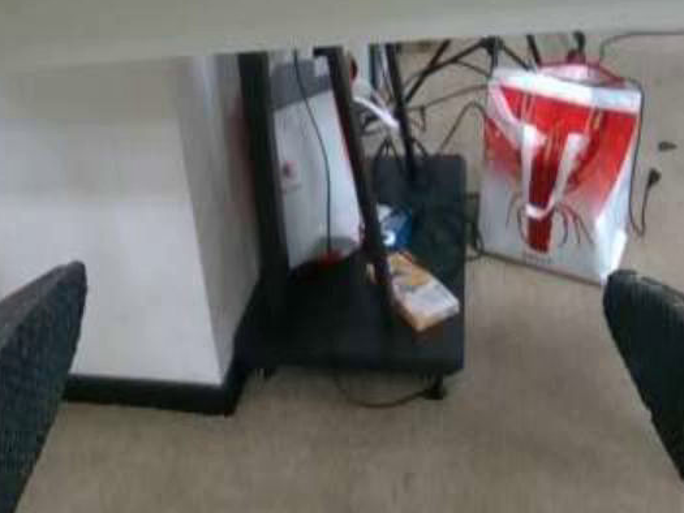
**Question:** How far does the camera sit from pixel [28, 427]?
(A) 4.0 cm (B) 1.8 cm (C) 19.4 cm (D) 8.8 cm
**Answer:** (D)

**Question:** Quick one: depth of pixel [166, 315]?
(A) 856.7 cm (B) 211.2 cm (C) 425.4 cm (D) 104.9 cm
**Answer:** (D)

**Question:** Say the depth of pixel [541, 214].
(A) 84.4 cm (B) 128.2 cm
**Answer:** (B)

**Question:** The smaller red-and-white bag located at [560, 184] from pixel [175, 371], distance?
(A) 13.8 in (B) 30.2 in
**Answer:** (B)

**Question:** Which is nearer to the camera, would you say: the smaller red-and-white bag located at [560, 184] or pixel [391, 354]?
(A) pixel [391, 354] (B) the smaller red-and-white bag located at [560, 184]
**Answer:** (A)

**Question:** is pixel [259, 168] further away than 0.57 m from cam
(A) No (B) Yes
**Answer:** (B)

